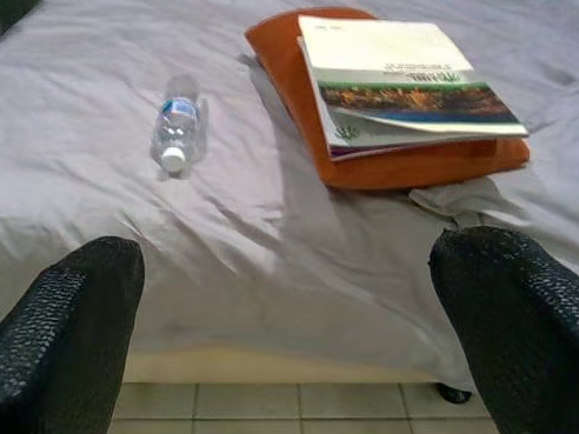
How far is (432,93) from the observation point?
0.525 m

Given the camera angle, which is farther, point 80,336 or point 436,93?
point 436,93

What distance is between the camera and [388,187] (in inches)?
20.64

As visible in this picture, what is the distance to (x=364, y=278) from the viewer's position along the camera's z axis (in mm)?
565

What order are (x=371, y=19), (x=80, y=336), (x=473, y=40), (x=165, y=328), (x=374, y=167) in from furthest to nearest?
1. (x=473, y=40)
2. (x=371, y=19)
3. (x=165, y=328)
4. (x=374, y=167)
5. (x=80, y=336)

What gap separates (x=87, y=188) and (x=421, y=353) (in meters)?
0.450

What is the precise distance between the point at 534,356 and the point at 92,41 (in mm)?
990

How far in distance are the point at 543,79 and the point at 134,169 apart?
2.238 ft

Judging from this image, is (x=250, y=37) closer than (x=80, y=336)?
No

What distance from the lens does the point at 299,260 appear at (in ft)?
1.799

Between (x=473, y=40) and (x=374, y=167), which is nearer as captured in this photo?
(x=374, y=167)

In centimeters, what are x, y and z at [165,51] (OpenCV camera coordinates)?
(-23.0, -30.7, 87.2)

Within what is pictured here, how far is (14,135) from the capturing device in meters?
0.627

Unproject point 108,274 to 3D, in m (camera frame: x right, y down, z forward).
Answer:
(-0.030, 0.010, 0.079)

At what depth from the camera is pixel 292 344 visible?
0.612 m

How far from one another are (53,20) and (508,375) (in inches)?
45.43

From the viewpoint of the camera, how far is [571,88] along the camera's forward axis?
749 mm

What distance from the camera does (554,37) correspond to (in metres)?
0.947

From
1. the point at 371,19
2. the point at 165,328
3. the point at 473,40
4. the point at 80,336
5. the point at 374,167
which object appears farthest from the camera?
the point at 473,40

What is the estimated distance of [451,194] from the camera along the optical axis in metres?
0.535

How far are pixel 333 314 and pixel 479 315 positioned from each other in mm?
499

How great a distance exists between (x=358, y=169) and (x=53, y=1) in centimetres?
96.4

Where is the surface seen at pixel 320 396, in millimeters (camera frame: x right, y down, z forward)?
(55, 326, 874)
